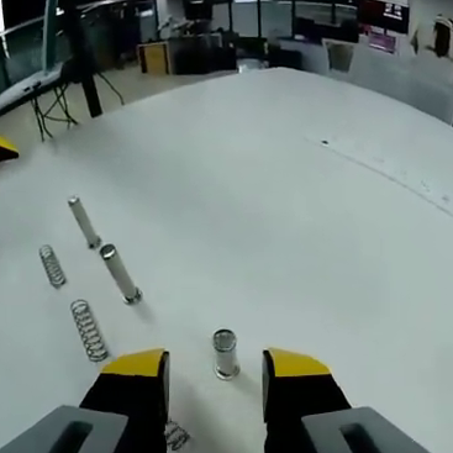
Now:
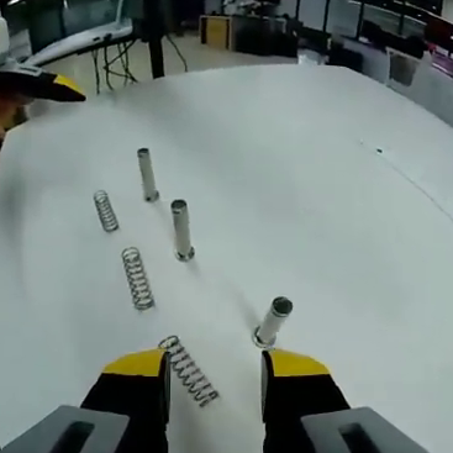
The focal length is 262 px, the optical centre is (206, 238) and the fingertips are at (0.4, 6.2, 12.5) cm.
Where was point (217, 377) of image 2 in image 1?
[184, 420]
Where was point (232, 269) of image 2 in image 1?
[181, 304]
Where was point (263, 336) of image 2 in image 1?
[224, 368]
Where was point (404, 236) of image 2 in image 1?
[366, 225]
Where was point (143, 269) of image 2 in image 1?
[93, 320]
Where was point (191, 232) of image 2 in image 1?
[130, 275]
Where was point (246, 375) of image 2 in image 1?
[215, 412]
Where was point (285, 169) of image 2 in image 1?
[228, 186]
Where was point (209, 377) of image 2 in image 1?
[176, 420]
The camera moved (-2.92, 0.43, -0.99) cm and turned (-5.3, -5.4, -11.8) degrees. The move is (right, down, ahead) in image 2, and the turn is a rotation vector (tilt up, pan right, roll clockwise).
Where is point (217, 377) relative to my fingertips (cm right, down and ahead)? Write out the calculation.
Same point in image 1: (184, 420)
Lens distortion: too large to triangulate
Depth ≈ 15.6 cm
Right of the camera ≈ 0.7 cm
Down from the camera ≈ 9.2 cm
From the fingertips = (right, down, depth) - fingertips = (0.7, 9.2, 15.6) - (0.4, 6.2, 12.5) = (0.3, 3.0, 3.1) cm
Between the fingers? no
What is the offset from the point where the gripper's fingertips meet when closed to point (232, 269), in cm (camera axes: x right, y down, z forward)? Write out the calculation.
Same point in image 1: (181, 304)
Lens distortion: small
With the camera's turn undone = (181, 304) rotated by (5.3, 5.4, 11.8) degrees = (196, 275)
Parallax in x = 196 - 232 = -36 px
Pixels from centre = 196 - 206 = -10 px
Depth = (focal length * move right - pixels from centre * move ahead) / parallax = (262 * (-2.92) - (-10) * (-0.99)) / (-36) = (-765.04 - 9.9) / (-36) = -774.94 / (-36) = 21.5 cm
Right of the camera = (x - centre x) * depth / focal length = (232 - 206) * 21.5 / 262 = 2.1 cm
Down from the camera = (y - centre y) * depth / focal length = (269 - 238) * 21.5 / 262 = 2.5 cm
From the fingertips = (right, down, depth) - fingertips = (2.1, 2.5, 21.5) - (0.4, 6.2, 12.5) = (1.7, -3.7, 9.0) cm
Between the fingers? no
